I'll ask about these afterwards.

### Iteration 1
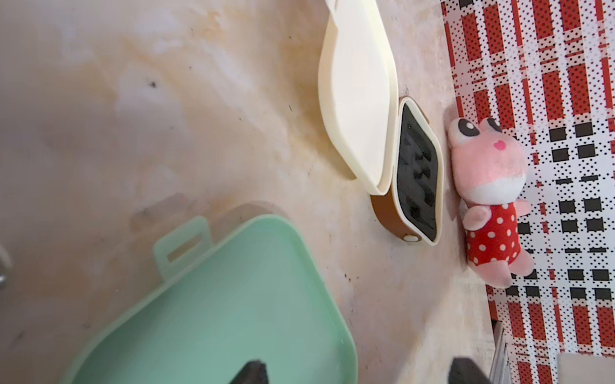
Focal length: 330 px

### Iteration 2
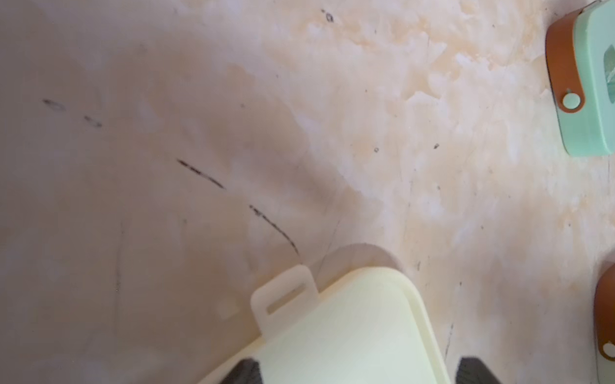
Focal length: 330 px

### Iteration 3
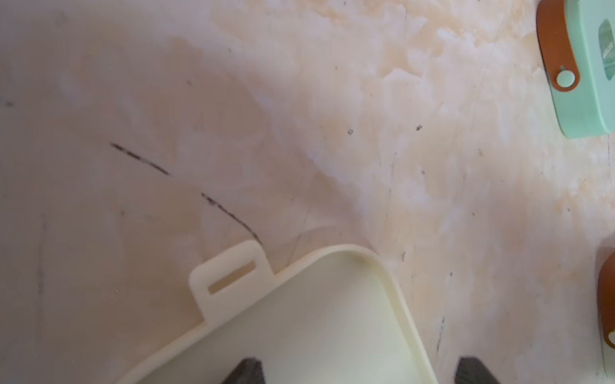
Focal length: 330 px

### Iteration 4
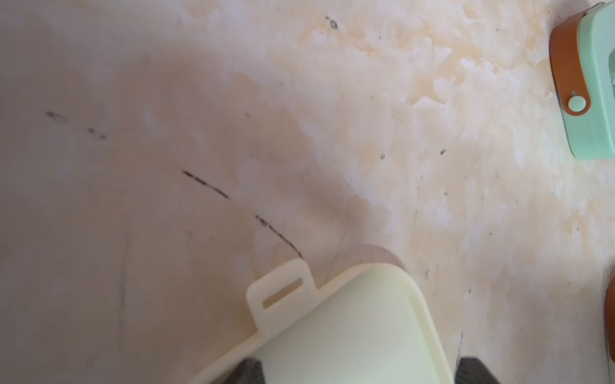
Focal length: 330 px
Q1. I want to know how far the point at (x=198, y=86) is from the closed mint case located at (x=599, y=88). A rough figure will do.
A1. About 26 centimetres.

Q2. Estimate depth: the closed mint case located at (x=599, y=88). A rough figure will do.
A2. It's about 20 centimetres away.

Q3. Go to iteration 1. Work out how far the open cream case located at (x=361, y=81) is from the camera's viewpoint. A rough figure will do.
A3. Looks like 18 centimetres.

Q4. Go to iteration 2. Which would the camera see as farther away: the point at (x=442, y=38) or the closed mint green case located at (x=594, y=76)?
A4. My answer is the closed mint green case located at (x=594, y=76).

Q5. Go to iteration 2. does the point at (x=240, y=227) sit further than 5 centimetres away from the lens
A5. Yes

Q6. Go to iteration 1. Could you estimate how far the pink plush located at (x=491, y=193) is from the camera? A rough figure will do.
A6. The camera is 37 centimetres from the pink plush located at (x=491, y=193).

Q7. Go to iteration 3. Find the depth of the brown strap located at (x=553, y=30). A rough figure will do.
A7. I'd estimate 20 centimetres.

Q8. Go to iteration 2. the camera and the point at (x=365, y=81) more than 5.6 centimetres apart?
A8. Yes

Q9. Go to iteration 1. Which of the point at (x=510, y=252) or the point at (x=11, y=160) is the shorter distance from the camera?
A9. That would be the point at (x=11, y=160).

